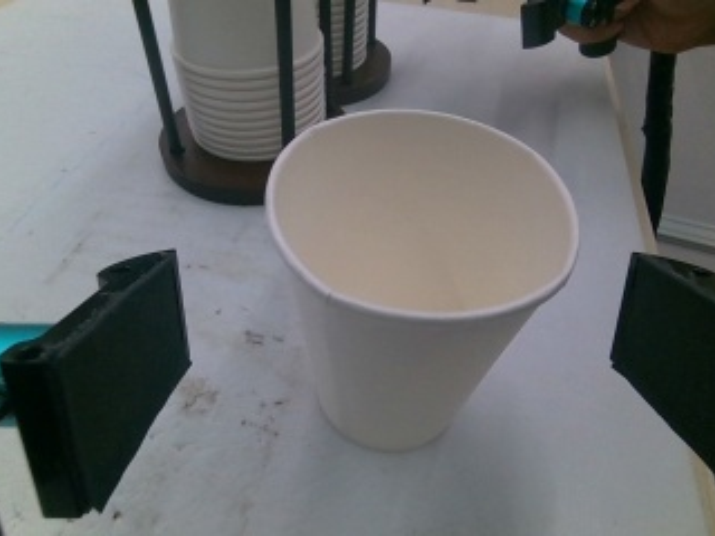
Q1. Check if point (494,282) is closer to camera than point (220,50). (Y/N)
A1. Y

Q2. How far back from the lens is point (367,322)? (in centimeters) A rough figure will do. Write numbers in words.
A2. ten centimetres

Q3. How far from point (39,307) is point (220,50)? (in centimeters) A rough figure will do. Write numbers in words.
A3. fourteen centimetres

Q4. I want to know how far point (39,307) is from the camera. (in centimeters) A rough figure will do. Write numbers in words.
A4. twenty centimetres

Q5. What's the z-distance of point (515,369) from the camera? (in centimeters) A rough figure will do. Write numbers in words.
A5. nineteen centimetres

